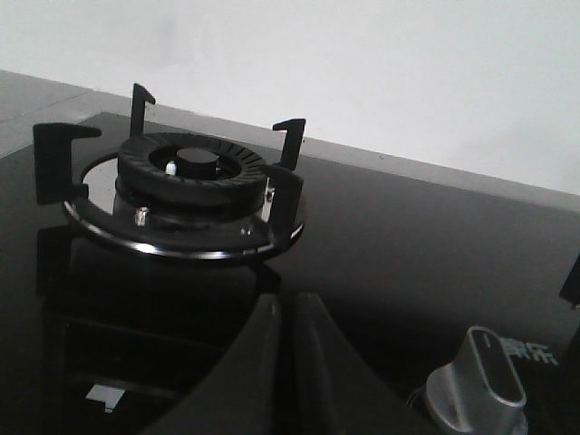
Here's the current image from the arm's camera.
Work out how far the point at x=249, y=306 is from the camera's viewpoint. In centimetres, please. About 24.3 centimetres.
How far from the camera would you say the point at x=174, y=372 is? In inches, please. About 7.6 inches.
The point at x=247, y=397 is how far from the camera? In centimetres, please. About 6.8 centimetres.
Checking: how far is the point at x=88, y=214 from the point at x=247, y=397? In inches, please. About 9.5 inches.
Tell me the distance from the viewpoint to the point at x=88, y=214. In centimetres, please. About 27.8 centimetres.
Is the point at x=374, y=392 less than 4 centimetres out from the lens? No.
